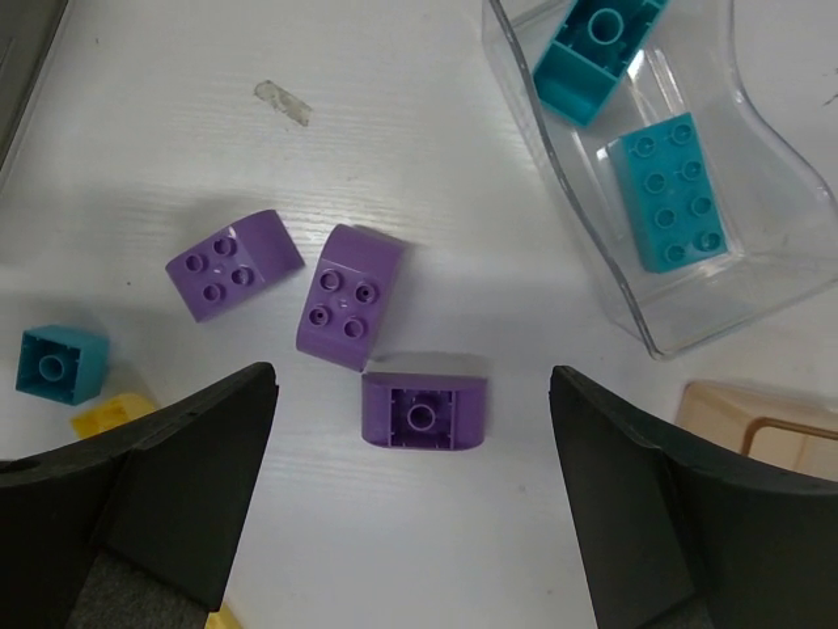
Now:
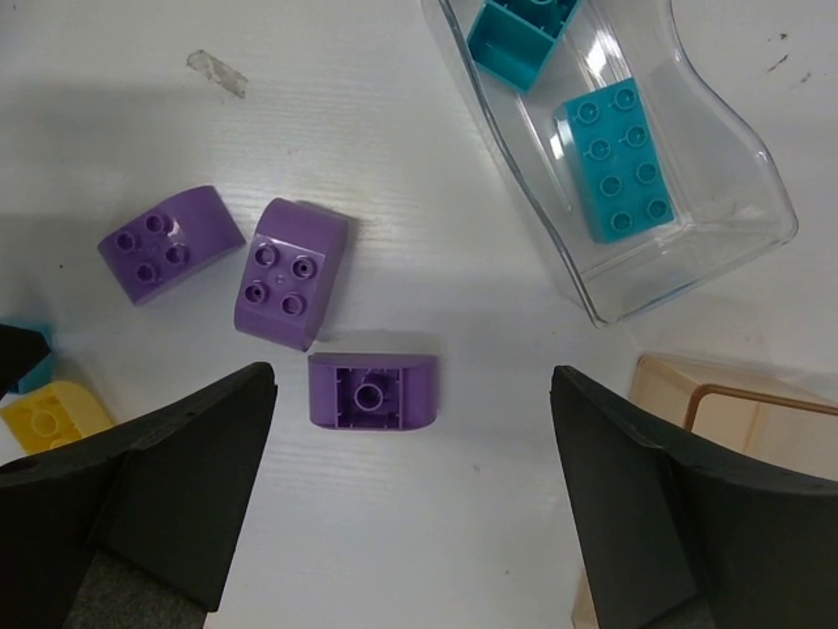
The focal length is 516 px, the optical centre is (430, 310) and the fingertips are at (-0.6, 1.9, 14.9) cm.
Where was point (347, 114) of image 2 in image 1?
[406, 143]
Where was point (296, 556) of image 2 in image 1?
[345, 568]
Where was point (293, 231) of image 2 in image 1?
[356, 256]
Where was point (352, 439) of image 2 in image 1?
[405, 458]
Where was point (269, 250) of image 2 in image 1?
[333, 275]
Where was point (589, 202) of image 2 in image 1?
[643, 233]
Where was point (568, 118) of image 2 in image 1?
[624, 151]
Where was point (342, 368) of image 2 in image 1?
[396, 389]
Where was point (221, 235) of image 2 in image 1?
[282, 257]
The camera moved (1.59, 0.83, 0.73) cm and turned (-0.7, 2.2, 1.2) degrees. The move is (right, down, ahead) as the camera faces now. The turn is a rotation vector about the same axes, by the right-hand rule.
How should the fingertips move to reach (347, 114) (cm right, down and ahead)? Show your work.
Match in image 1: (406, 143)
Lens distortion: small
Corrected for the turn = (406, 143) rotated by (0.7, -2.2, -1.2) degrees = (382, 136)
Parallax in x = 382 - 347 = 35 px
Pixels from centre = 382 - 430 = -48 px
Depth = (focal length · move right - pixels from centre · move ahead) / parallax = (516 · 1.59 - (-48) · 0.73) / 35 = (820.44 - (-35.04)) / 35 = 855.48 / 35 = 24.4 cm
Right of the camera = (x - centre x) · depth / focal length = (347 - 430) · 24.4 / 516 = -3.9 cm
Down from the camera = (y - centre y) · depth / focal length = (114 - 310) · 24.4 / 516 = -9.3 cm
Offset = (right, down, depth) - fingertips = (-3.9, -9.3, 24.4) - (-0.6, 1.9, 14.9) = (-3.3, -11.2, 9.5) cm
If I closed now, would that point be between the fingertips? no
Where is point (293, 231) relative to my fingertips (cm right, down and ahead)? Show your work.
Match in image 1: (356, 256)
Lens distortion: small
Corrected for the turn = (356, 256) rotated by (0.7, -2.2, -1.2) degrees = (334, 251)
Parallax in x = 334 - 293 = 41 px
Pixels from centre = 334 - 430 = -96 px
Depth = (focal length · move right - pixels from centre · move ahead) / parallax = (516 · 1.59 - (-96) · 0.73) / 41 = (820.44 - (-70.08)) / 41 = 890.52 / 41 = 21.7 cm
Right of the camera = (x - centre x) · depth / focal length = (293 - 430) · 21.7 / 516 = -5.8 cm
Down from the camera = (y - centre y) · depth / focal length = (231 - 310) · 21.7 / 516 = -3.3 cm
Offset = (right, down, depth) - fingertips = (-5.8, -3.3, 21.7) - (-0.6, 1.9, 14.9) = (-5.2, -5.2, 6.8) cm
If I closed now, would that point be between the fingertips? no
